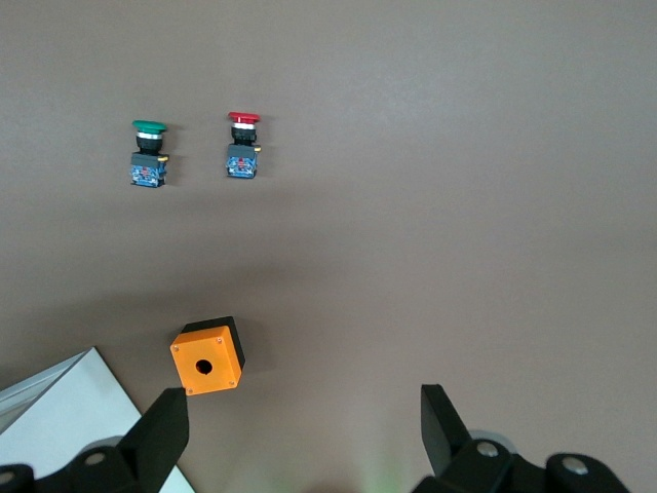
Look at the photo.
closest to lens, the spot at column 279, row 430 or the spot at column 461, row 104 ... The spot at column 461, row 104.
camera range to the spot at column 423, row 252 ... 55.2 centimetres.
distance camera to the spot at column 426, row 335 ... 58.7 centimetres.
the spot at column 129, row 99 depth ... 49.1 centimetres.
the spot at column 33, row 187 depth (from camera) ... 51.7 centimetres.
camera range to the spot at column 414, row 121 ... 50.5 centimetres.
